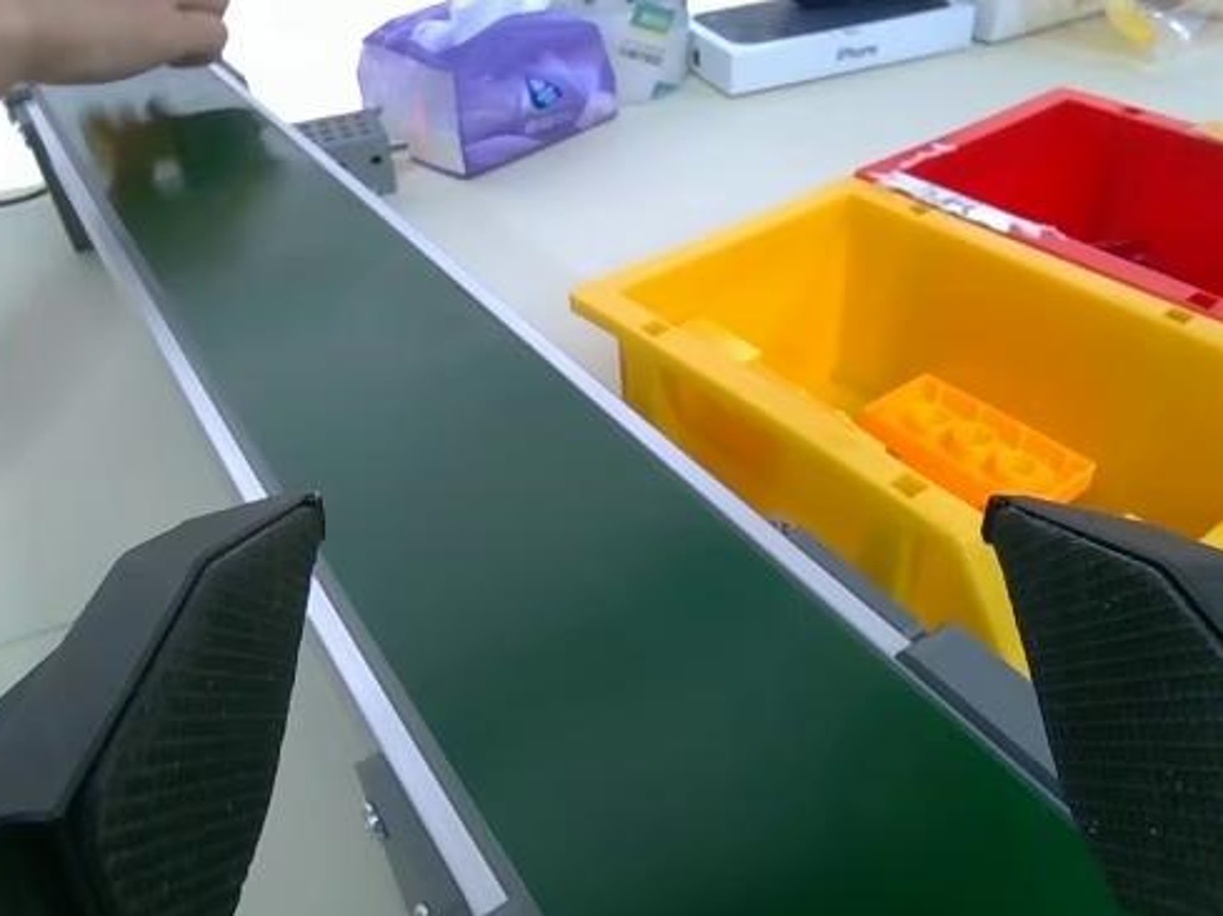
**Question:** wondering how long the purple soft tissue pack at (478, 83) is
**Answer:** Approximately 5.2 inches.

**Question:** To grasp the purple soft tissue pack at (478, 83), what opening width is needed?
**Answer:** Approximately 3.5 inches.

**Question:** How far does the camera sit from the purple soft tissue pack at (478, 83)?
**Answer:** Approximately 20.5 inches.

